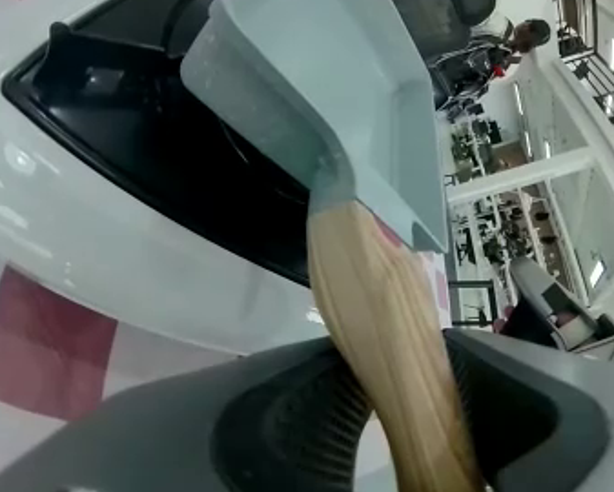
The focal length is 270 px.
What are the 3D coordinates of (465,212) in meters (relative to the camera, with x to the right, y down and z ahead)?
(2.563, -0.514, 3.978)

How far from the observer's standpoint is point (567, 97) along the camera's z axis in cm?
278.6

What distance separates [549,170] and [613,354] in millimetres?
4281

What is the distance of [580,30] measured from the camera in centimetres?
243.9

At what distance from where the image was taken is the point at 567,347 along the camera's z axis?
0.167m

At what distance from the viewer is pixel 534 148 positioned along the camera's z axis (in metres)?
4.509

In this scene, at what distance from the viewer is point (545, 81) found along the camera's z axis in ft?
10.831

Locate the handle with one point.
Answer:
(390, 361)

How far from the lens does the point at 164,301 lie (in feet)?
0.371

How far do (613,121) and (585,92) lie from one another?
72.5 cm

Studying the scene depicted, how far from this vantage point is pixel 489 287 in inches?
57.96

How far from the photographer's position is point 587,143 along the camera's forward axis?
2.434m

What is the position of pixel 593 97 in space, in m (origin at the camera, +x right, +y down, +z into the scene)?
(4.510, -2.405, 2.428)

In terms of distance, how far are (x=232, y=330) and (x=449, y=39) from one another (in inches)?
50.39
